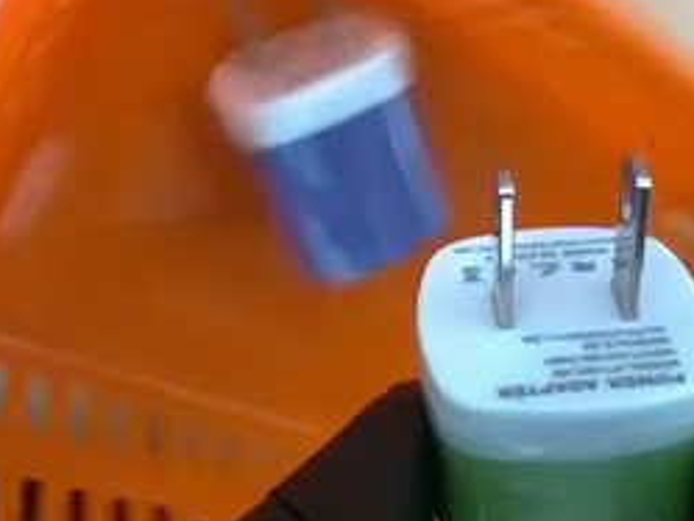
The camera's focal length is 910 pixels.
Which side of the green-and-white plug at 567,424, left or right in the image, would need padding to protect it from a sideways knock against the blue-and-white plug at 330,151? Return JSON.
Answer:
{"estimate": "left"}
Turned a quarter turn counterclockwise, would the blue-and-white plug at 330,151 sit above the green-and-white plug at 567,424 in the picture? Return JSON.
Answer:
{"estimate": "no"}
